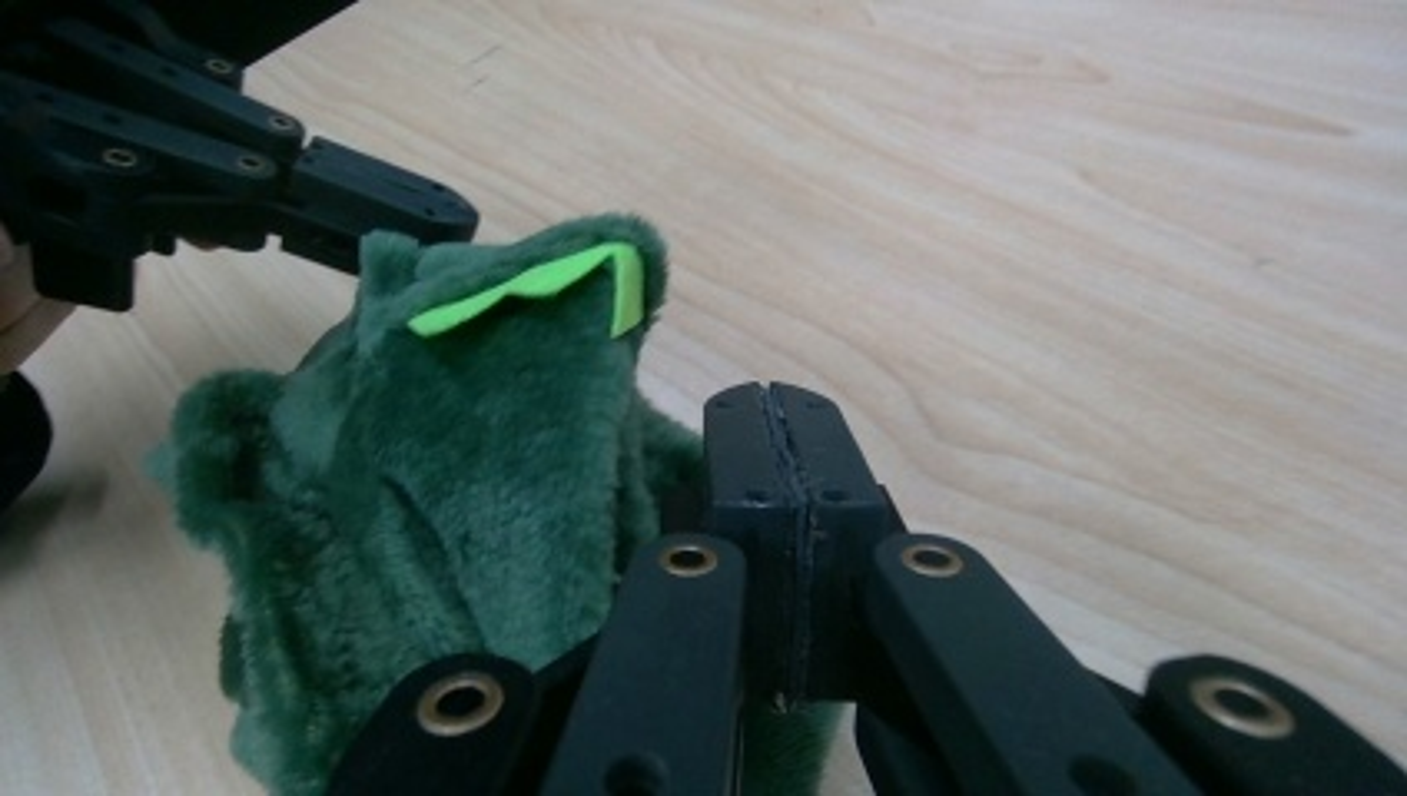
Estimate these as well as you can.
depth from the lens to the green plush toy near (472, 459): 5 inches
